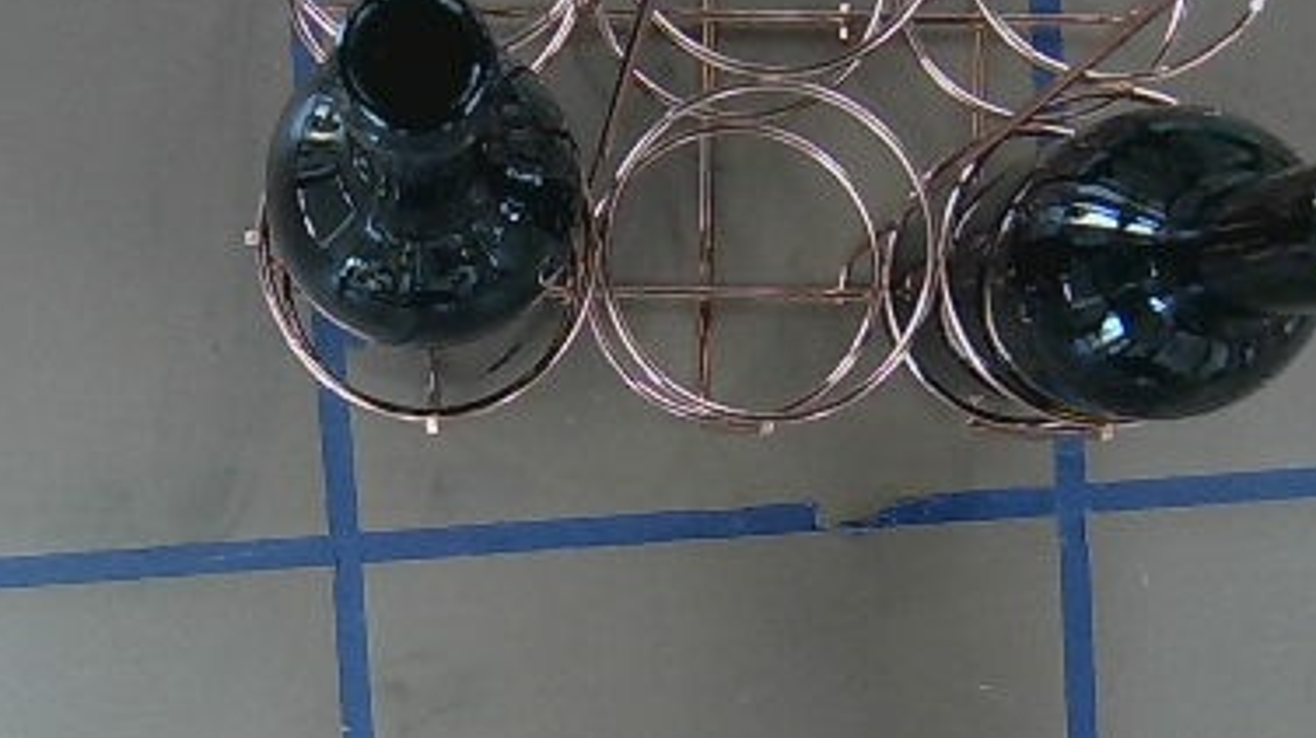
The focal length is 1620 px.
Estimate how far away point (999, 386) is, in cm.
41.6
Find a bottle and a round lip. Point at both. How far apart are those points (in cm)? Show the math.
Bottle: at (421, 194), depth ≈ 32.0 cm
Round lip: at (428, 12), depth ≈ 26.7 cm
Offset in the image plane ≈ 2.0 cm
Depth offset = 32.0 − 26.7 = 5.3 cm
Straight-line distance = √(offset in the image plane² + depth offset²) = √(2.0² + 5.3²) = 5.7 cm
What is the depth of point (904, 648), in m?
0.533
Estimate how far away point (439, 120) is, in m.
0.269
